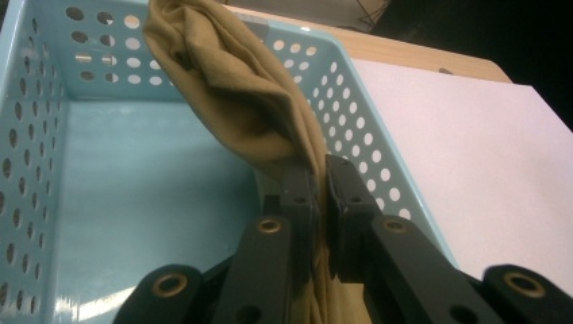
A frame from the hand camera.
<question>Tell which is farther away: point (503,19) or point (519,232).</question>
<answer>Point (503,19) sits farther back.</answer>
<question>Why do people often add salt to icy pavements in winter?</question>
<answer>Salt lowers the freezing point of water, which helps the ice melt.</answer>
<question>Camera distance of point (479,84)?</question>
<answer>Approximately 53.7 centimetres.</answer>
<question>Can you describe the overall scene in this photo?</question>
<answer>A dark gripper is holding a bunched-up, mustard-brown cloth over a light blue plastic basket with round holes in its sides. The basket sits beside a plain white surface, with a wooden edge behind it and a dark area in the upper right corner.</answer>
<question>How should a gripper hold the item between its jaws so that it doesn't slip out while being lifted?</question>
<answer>Pinch it firmly and lift slowly.</answer>
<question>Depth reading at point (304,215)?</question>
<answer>Around 7.7 centimetres.</answer>
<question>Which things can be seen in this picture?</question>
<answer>A light blue plastic basket, a mustard-brown cloth, a black gripper, a white surface and a wooden edge are in view.</answer>
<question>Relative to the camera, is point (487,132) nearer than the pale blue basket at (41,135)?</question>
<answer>Nope.</answer>
